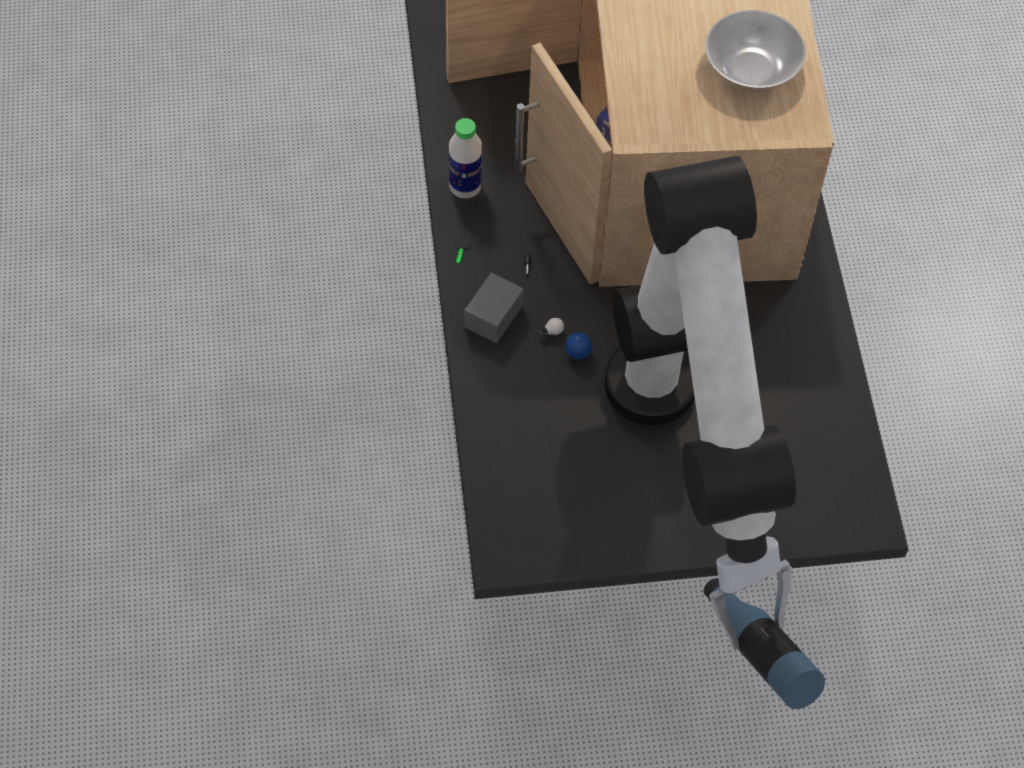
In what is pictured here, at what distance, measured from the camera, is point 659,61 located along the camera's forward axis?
9.067 ft

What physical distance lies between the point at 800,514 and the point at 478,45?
0.92 metres

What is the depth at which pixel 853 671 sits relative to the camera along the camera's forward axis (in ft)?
11.07

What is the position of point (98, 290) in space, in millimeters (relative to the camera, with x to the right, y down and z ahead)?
(-795, -180, 3743)

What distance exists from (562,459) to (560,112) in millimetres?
497

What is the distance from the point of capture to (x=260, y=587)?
343.2 cm

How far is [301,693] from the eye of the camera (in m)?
3.33

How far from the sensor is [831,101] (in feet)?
13.19

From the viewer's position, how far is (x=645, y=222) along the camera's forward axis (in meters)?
2.82

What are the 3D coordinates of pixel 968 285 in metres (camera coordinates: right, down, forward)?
(0.889, -0.192, 3.792)

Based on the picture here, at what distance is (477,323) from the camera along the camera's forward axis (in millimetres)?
2888

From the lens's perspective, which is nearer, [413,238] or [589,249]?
[589,249]

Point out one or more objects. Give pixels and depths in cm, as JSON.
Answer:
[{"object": "bowl", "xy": [755, 50], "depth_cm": 277.2}, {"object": "bottle", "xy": [772, 652], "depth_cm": 246.6}]

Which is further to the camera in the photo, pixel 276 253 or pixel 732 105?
pixel 276 253

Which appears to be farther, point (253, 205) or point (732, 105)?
point (253, 205)

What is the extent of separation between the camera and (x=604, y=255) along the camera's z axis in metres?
2.89

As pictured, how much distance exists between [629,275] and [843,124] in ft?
4.01

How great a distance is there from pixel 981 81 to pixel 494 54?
137.9cm
